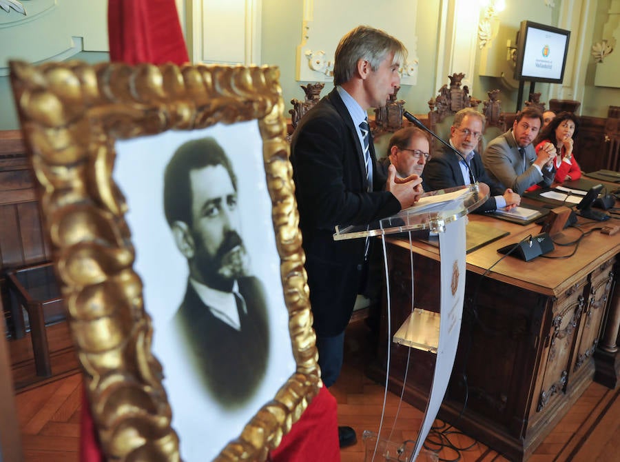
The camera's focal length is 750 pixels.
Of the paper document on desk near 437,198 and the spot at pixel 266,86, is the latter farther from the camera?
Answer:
No.
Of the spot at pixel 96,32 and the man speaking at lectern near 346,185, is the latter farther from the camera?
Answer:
No.
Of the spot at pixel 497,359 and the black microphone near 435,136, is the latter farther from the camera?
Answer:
No.
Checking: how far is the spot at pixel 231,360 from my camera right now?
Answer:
That's 1.83 meters.
